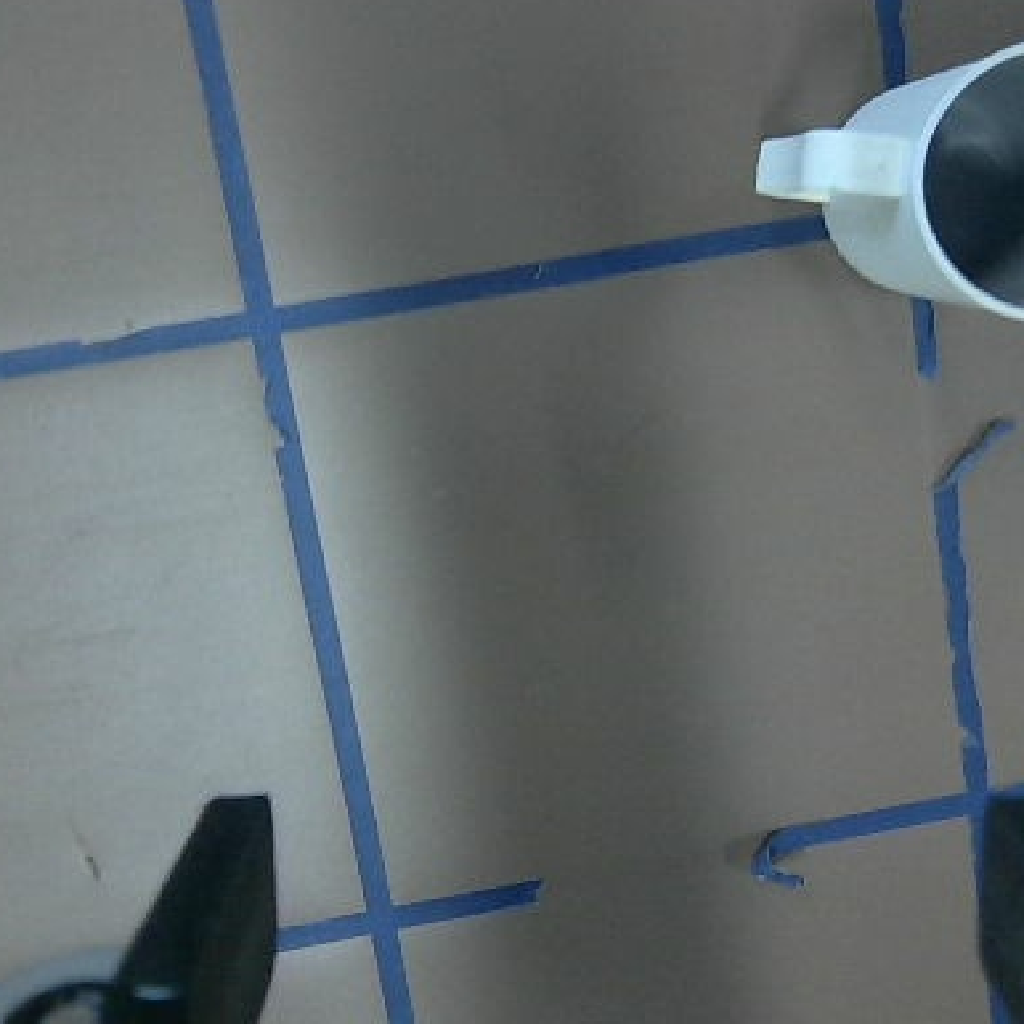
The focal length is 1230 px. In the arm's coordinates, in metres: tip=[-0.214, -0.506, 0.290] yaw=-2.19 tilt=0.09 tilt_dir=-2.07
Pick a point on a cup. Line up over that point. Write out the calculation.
Cup: pixel (1014, 181)
Where the gripper would land: (493, 467)
Gap right in the picture ~ 0.190 m
Gap up in the picture ~ 0.100 m
Picture right, in the arm's axes = (cos(yaw), sin(yaw)) = (cos(-2.19), sin(-2.19)) = (-0.580, -0.814)
Picture up, in the arm's axes = (-sin(yaw), cos(yaw)) = (0.814, -0.580)
Move = gap right * picture right + gap up * picture up = 0.190 * (-0.580, -0.814) + 0.100 * (0.814, -0.580) = (-0.029, -0.213) m
Target = tip + move = (-0.214, -0.506) + (-0.029, -0.213) = (-0.243, -0.719) m
Length of the move = sqrt((-0.029)**2 + (-0.213)**2) = 0.215 m
Lined up before the move (within 0.02 m)? 0.215 >= 0.02, so no
